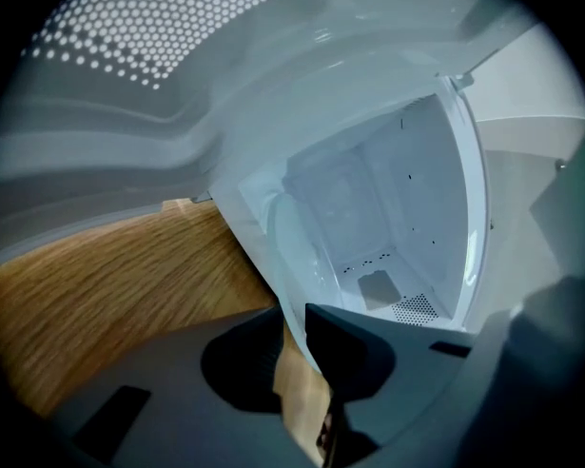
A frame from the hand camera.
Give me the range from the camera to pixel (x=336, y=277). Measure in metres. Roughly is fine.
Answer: Somewhere near 0.35 metres.
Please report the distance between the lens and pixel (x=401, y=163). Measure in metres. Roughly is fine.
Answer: Maybe 0.17 metres.
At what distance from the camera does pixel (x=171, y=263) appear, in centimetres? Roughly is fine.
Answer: About 8 centimetres.
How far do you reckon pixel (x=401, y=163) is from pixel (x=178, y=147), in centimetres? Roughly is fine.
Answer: Just about 26 centimetres.
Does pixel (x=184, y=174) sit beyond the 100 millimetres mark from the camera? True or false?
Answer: False.
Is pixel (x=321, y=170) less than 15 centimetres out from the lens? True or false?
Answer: False.
